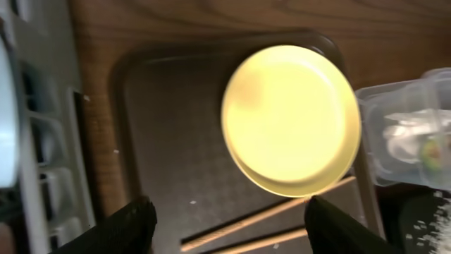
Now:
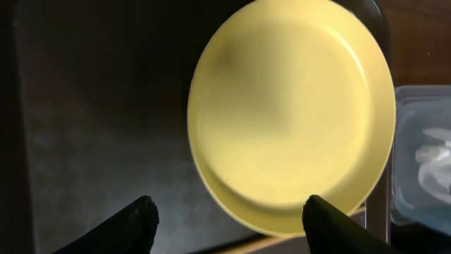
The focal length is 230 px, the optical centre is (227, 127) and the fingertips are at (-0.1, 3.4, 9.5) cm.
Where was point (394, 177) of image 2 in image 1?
[371, 153]
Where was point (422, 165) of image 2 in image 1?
[389, 140]
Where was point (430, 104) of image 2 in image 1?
[387, 97]
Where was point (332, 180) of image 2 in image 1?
[323, 164]
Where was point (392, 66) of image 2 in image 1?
[350, 78]
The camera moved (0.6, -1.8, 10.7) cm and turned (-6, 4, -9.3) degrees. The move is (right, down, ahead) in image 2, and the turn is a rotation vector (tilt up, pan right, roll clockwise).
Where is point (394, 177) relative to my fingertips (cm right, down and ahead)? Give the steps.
Same point in image 1: (371, 153)
Lens distortion: small
Corrected for the turn = (371, 153) rotated by (6, -4, 9.3) degrees = (344, 149)
Parallax in x = 344 - 394 = -50 px
Pixels from centre = 344 - 227 = 117 px
Depth = (focal length * move right - pixels from centre * move ahead) / parallax = (230 * 0.6 - 117 * 10.7) / (-50) = (138 - 1251.9) / (-50) = -1113.9 / (-50) = 22.3 cm
Right of the camera ≈ 16.5 cm
Down from the camera ≈ 4.9 cm
Offset = (right, down, depth) - fingertips = (16.5, 4.9, 22.3) - (-0.1, 3.4, 9.5) = (16.6, 1.5, 12.8) cm
If I closed now, would that point be between the fingertips? no
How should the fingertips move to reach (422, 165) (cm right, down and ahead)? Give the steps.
Same point in image 1: (389, 140)
Lens distortion: small
Corrected for the turn = (389, 140) rotated by (6, -4, 9.3) degrees = (363, 139)
Parallax in x = 363 - 422 = -59 px
Pixels from centre = 363 - 227 = 136 px
Depth = (focal length * move right - pixels from centre * move ahead) / parallax = (230 * 0.6 - 136 * 10.7) / (-59) = (138 - 1455.2) / (-59) = -1317.2 / (-59) = 22.3 cm
Right of the camera ≈ 19.2 cm
Down from the camera ≈ 3.7 cm
Offset = (right, down, depth) - fingertips = (19.2, 3.7, 22.3) - (-0.1, 3.4, 9.5) = (19.3, 0.3, 12.8) cm
If I closed now, would that point be between the fingertips? no
